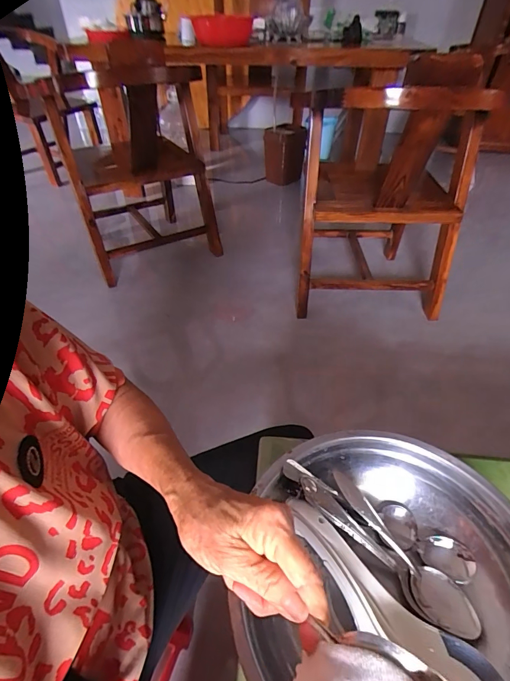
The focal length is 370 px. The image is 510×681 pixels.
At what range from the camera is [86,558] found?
29.6 centimetres

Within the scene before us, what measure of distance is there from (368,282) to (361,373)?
335 mm

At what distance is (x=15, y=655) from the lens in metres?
0.24

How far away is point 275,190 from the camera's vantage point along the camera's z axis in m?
2.38

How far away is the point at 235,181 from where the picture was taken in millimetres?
2483

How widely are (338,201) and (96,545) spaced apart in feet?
3.87

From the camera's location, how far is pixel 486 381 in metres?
1.14

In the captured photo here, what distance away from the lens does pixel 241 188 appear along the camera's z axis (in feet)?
8.07

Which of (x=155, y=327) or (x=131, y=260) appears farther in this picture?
(x=131, y=260)

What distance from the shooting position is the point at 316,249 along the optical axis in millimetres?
1696

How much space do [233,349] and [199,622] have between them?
78.3 centimetres

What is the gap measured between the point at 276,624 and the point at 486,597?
0.19 metres

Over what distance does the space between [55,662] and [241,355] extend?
1033mm

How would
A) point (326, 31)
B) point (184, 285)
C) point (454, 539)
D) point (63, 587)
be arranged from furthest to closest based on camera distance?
point (326, 31), point (184, 285), point (454, 539), point (63, 587)

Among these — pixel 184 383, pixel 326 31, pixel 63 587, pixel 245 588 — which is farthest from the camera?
pixel 326 31

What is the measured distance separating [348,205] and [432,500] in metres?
1.01

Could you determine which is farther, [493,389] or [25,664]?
[493,389]

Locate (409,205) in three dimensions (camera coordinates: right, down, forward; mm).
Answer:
(514, -449, 1221)

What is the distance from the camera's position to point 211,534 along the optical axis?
24.1cm

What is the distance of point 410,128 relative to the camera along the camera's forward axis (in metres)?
0.94

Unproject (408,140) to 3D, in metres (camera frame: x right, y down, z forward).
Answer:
(0.408, -0.533, 0.979)

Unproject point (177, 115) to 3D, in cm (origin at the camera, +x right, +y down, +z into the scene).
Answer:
(-45.1, -130.3, 213.4)

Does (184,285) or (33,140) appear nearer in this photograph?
(184,285)
